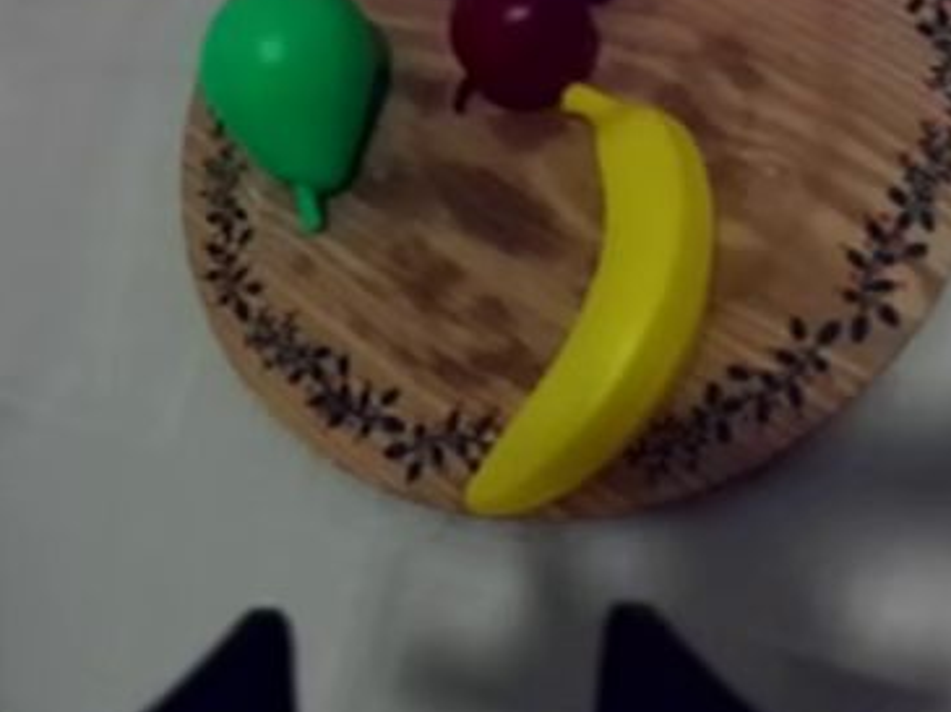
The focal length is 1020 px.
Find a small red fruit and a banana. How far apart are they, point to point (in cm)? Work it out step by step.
Small red fruit: pixel (519, 40), depth: about 31.0 cm
Banana: pixel (610, 298), depth: about 28.4 cm
Offset across the image: about 9.3 cm
Depth offset = 31.0 - 28.4 = 2.6 cm
Total distance = sqrt(offset across the image^2 + depth offset^2) = sqrt(9.3^2 + 2.6^2) = 9.7 cm
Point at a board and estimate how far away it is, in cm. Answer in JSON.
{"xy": [835, 144], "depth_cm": 29.9}
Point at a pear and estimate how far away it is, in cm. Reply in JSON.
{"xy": [293, 79], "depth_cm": 32.9}
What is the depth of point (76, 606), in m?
0.396
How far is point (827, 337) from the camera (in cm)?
29.2
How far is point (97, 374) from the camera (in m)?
0.405
